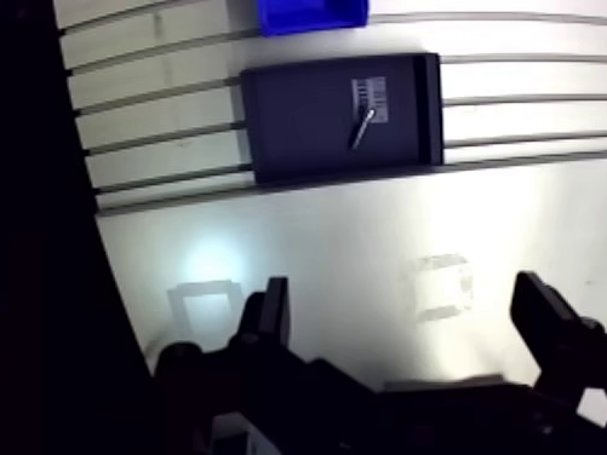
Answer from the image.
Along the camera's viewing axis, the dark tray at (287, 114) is 19.6 in out.
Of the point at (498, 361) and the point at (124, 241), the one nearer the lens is the point at (124, 241).
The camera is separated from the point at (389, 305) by 23.2 in.
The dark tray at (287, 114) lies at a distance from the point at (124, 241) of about 9.9 in.
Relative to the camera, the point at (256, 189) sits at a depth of 20.9 in.
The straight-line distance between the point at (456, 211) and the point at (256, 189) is 9.4 in.
